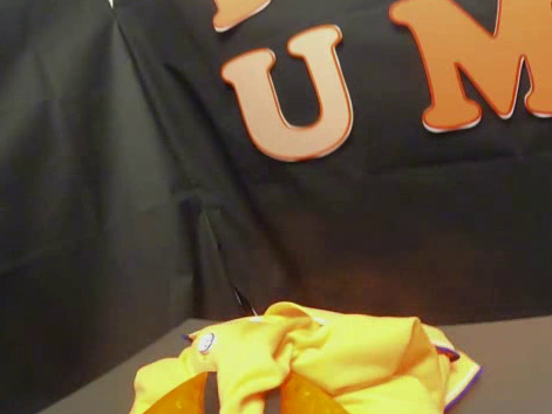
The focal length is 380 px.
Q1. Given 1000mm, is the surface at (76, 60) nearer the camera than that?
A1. yes

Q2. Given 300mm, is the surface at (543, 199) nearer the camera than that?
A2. no

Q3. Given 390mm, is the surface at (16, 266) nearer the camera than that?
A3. no

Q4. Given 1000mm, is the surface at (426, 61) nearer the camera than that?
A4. yes

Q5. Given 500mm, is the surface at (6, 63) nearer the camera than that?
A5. no

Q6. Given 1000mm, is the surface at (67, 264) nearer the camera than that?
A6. yes

